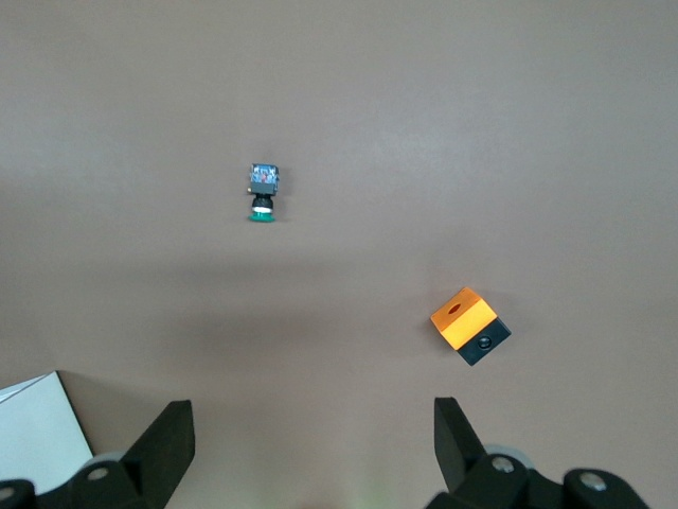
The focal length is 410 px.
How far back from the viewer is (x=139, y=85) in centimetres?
57.4

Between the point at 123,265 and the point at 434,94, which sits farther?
the point at 123,265

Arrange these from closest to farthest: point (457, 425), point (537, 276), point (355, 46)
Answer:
point (457, 425) → point (355, 46) → point (537, 276)

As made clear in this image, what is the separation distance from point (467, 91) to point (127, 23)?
0.480 m

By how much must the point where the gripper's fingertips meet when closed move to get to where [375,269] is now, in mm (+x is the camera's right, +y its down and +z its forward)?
(61, -39, 445)

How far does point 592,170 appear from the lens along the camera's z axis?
580mm

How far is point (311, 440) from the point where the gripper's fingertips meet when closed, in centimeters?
54.6

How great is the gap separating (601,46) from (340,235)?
44.2cm

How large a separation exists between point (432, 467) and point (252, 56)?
0.680 m

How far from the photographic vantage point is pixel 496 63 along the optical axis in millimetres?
560

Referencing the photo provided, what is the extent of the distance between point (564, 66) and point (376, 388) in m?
0.537

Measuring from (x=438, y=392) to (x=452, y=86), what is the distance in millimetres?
454

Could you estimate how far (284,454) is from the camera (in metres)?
0.659

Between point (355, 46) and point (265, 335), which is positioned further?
point (265, 335)

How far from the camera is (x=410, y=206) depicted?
1.948 ft

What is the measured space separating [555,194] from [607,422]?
0.371 m

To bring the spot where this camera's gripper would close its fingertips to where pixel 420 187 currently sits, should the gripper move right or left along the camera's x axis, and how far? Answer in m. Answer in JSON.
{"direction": "right", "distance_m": 0.123}

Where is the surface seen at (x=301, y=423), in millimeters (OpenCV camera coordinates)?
(-64, 266, 650)

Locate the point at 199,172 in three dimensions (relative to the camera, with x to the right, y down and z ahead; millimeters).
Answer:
(-205, -121, 592)

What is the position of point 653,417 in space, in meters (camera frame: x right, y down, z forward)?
(0.488, 0.252, 0.636)

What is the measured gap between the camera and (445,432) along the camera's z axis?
0.139m

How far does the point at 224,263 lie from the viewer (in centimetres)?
61.2

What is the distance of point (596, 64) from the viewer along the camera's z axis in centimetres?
55.8

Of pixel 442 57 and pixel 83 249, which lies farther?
pixel 83 249

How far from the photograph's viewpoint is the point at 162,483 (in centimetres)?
12.7

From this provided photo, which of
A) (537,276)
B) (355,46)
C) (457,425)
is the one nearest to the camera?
(457,425)

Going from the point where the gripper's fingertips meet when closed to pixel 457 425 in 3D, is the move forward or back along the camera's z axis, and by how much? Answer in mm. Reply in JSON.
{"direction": "back", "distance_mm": 37}
